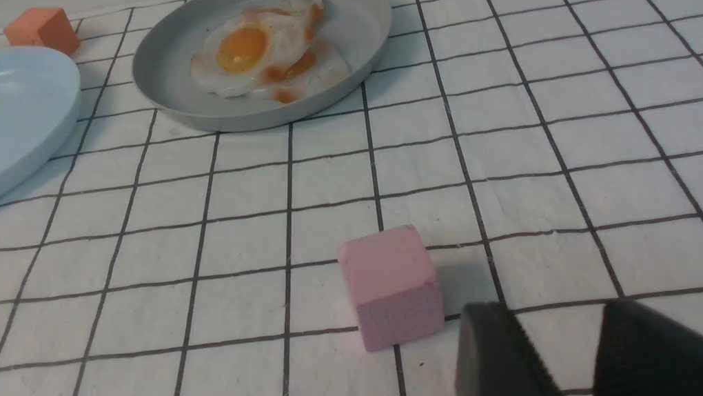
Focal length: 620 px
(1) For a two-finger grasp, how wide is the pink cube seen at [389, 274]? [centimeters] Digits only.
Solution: 3.6
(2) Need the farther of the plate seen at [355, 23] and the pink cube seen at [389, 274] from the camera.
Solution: plate
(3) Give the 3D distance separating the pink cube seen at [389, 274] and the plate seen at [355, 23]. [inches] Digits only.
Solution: 10.0
